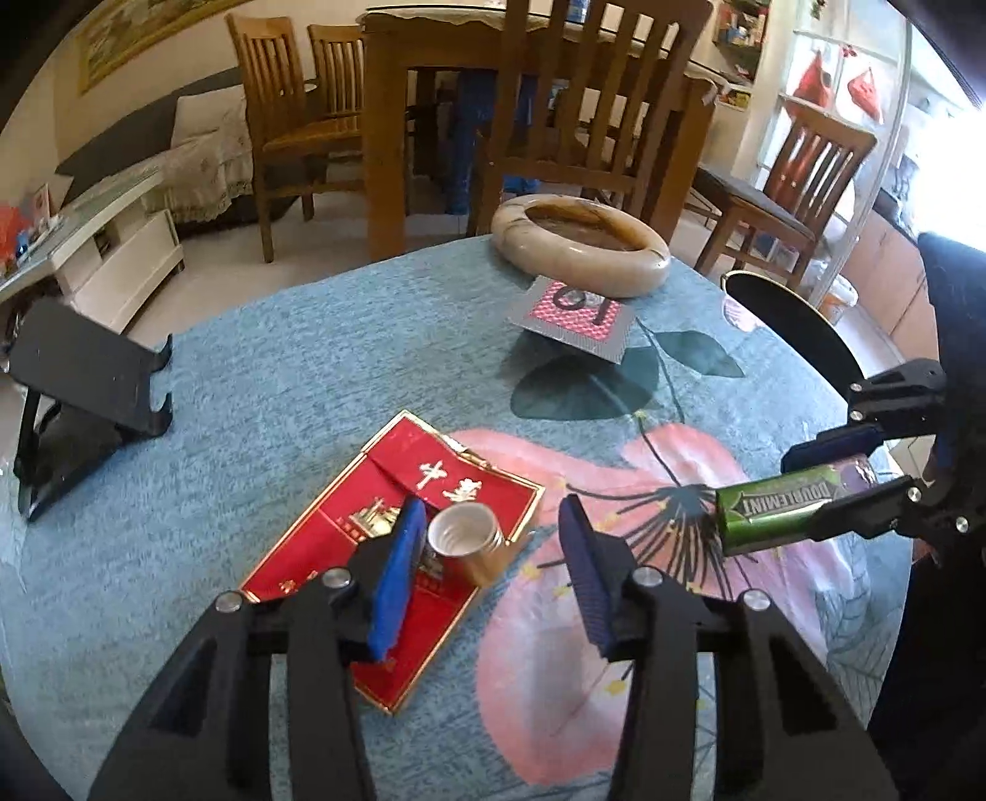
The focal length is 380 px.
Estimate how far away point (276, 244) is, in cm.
114.3
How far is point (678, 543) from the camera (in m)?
0.14
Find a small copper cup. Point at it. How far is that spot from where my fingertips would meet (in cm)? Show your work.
Where the fingertips would meet: at (493, 507), depth ≈ 13.1 cm
Small copper cup: at (463, 532), depth ≈ 10.8 cm
Ahead = object depth - fingertip depth = 10.8 - 13.1 = -2.3 cm
Right of the fingertips ≈ -0.9 cm
Down from the fingertips ≈ 0.2 cm
Distance = √(ahead² + right² + down²) = √((-2.3)² + (-0.9)² + 0.2²) = 2.5 cm
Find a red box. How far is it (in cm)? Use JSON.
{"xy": [408, 457], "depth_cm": 13.4}
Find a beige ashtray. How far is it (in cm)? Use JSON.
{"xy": [580, 229], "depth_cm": 29.4}
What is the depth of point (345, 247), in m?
1.14
